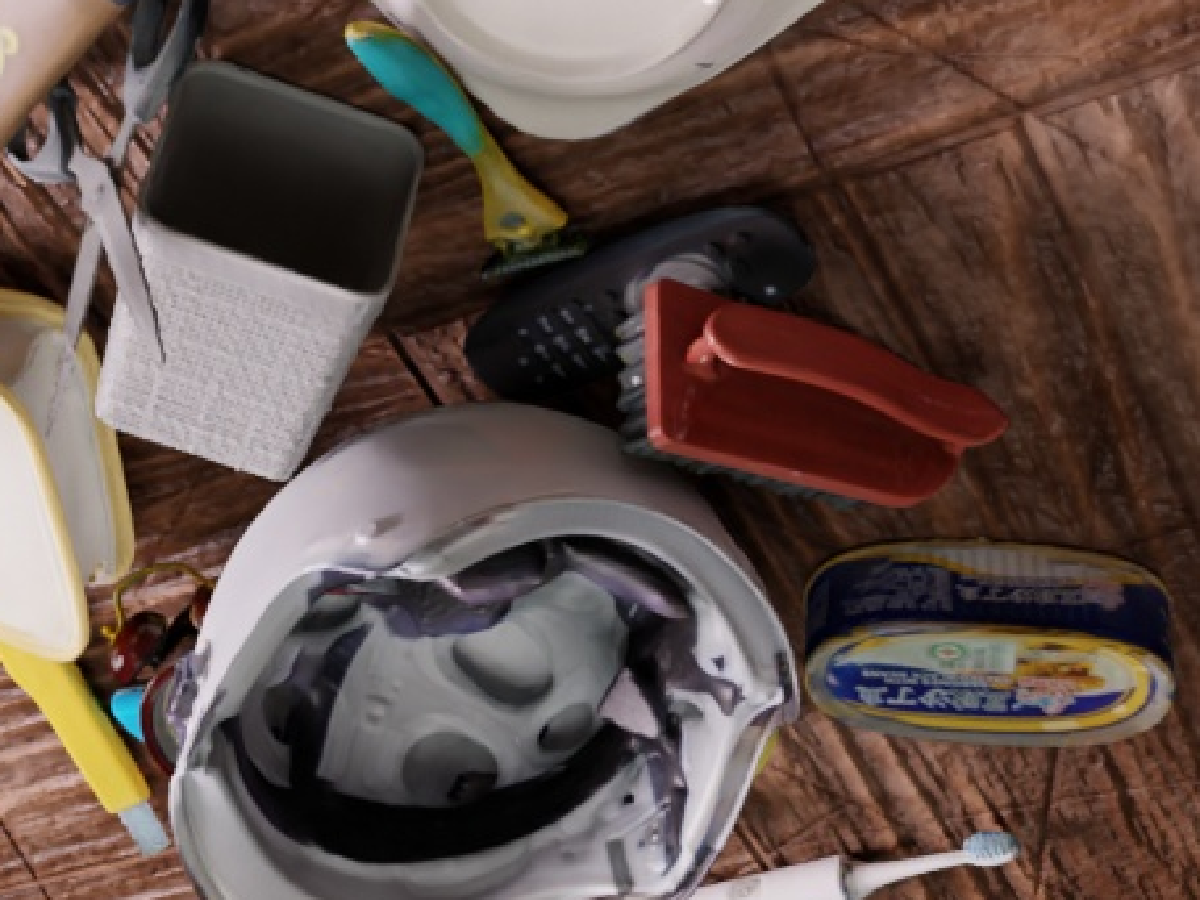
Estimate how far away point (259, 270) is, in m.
0.817
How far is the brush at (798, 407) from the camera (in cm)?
86.9
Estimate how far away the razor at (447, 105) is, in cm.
82.9
